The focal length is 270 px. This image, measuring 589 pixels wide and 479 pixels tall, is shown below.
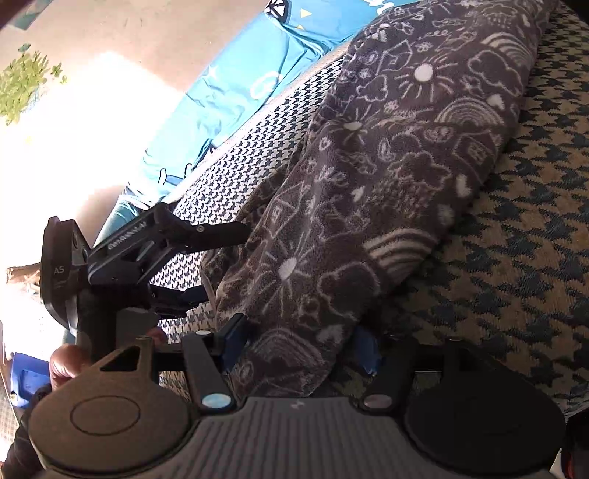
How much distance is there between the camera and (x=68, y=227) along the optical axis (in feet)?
0.56

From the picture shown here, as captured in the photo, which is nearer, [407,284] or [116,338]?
[407,284]

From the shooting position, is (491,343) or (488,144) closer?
(491,343)

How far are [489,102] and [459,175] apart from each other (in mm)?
61

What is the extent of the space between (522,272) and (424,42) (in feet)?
0.67

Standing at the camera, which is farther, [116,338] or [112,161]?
[112,161]

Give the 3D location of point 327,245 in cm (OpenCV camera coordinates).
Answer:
(1.7, -0.5, 15.2)

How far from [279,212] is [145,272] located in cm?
11.0

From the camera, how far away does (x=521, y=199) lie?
109mm

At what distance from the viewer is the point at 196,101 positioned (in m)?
0.53

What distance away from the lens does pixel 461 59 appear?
126mm

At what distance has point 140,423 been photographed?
4.4 centimetres

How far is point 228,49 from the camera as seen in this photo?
17.18 inches

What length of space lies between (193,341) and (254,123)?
0.51 metres

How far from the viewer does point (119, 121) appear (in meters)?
0.80

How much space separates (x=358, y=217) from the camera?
152 mm

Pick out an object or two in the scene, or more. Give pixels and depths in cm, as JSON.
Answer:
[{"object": "houndstooth cushion", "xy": [515, 239], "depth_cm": 10.5}, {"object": "blue printed sheet", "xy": [228, 91], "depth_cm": 49.7}]

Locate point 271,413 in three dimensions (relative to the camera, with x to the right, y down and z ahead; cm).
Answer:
(-0.6, 3.5, 5.4)
